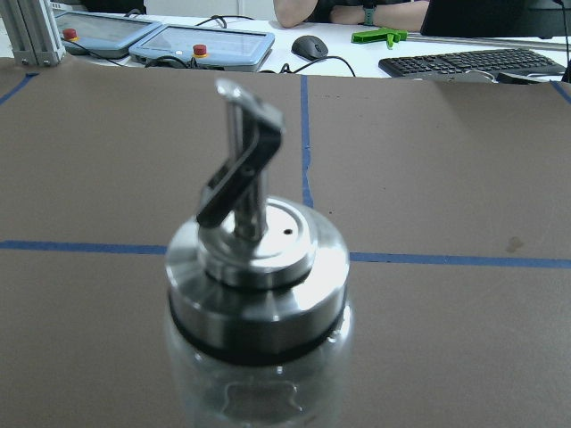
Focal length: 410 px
camera distance: the spot at (445, 412) less than the spot at (69, 18)?
A: Yes
B: No
A
